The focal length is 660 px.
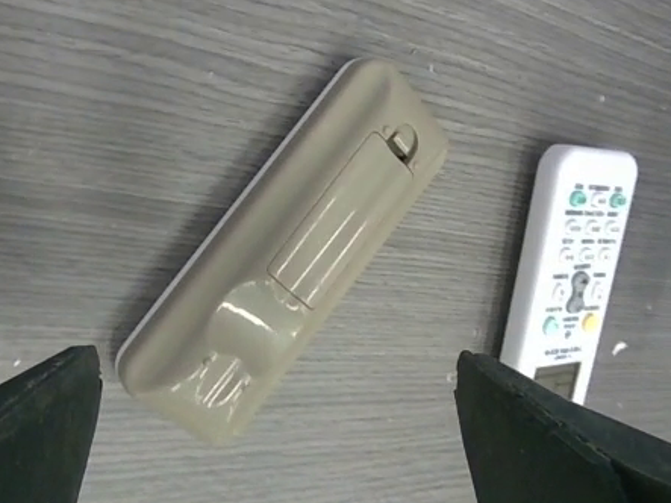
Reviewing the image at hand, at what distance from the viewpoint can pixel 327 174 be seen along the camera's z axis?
7.93 inches

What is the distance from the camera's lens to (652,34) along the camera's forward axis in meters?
0.30

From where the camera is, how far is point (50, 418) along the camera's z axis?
4.50 inches

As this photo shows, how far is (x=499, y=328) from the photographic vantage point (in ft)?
0.96

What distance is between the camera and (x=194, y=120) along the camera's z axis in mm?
197

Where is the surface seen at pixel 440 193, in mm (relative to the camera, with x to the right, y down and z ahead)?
(40, -22, 257)

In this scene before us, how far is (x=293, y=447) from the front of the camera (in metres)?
0.25

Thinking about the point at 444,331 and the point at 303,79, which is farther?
the point at 444,331

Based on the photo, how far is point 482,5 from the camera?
0.810 feet

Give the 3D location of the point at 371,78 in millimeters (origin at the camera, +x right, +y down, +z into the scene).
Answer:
(11, -53, 205)

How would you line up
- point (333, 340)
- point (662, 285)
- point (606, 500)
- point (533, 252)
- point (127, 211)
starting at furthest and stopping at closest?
point (662, 285) > point (533, 252) > point (333, 340) > point (127, 211) > point (606, 500)

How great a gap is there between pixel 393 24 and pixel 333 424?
149 mm

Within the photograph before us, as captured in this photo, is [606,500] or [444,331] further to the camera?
[444,331]

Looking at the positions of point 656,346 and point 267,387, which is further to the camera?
point 656,346

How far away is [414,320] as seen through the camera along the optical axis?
265mm

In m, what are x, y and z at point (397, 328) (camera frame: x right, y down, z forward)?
(0.024, 0.031, 0.261)

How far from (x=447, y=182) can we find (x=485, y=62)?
46mm

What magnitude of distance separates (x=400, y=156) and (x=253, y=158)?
4.7 centimetres

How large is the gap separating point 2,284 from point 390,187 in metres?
0.12

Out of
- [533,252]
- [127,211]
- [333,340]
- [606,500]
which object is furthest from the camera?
[533,252]

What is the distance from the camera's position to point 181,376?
19.3 cm

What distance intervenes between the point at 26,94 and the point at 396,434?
0.628 feet

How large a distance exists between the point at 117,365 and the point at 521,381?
0.13 m
